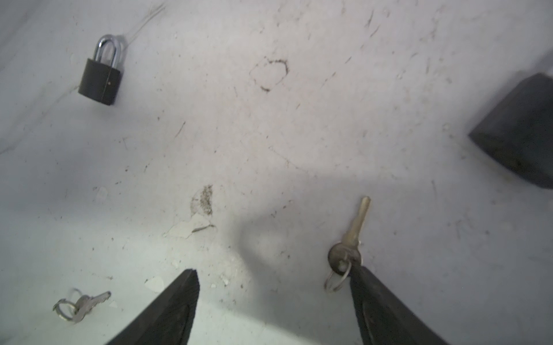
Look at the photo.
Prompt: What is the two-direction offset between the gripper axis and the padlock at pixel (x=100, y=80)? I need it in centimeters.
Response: Left by 13.2 centimeters / up by 7.6 centimeters.

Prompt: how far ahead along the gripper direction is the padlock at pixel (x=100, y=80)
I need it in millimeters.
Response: 103 millimeters.

